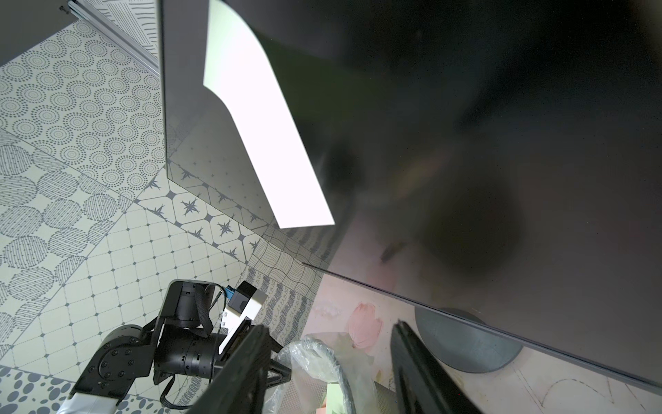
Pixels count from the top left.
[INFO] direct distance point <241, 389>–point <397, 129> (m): 0.092
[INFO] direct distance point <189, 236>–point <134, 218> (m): 0.131
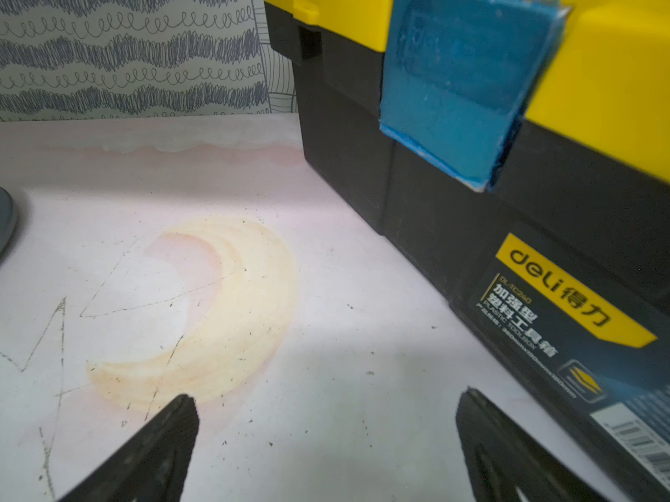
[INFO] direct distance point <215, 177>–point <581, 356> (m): 0.303
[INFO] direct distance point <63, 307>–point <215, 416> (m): 0.147
